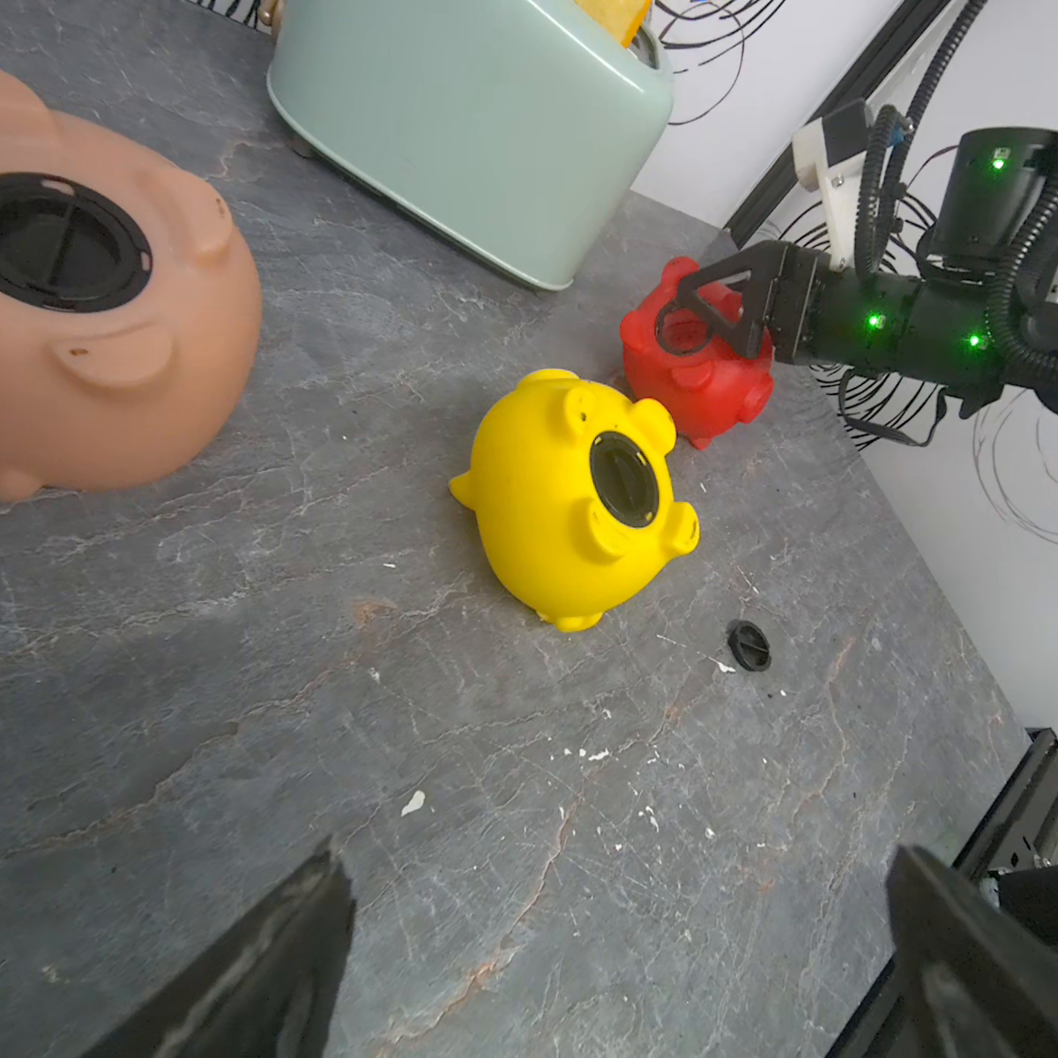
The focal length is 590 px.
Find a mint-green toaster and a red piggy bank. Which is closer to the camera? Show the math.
Mint-green toaster: pixel (483, 108), depth ~ 36.0 cm
Red piggy bank: pixel (712, 387), depth ~ 42.9 cm
Comparison: 36.0 < 42.9
Answer: mint-green toaster
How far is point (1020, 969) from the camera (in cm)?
6.7
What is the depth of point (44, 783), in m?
0.187
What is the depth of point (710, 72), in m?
0.662
